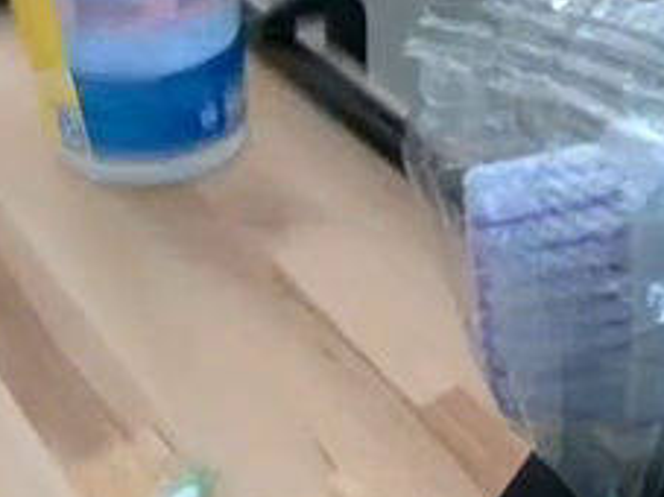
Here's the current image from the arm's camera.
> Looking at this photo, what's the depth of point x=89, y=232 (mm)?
513
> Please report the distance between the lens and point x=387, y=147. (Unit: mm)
553
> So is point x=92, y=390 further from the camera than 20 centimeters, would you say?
Yep
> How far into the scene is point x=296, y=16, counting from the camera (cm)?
63.0
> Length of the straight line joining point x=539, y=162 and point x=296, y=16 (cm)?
56.4
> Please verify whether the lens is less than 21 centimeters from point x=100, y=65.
Nope
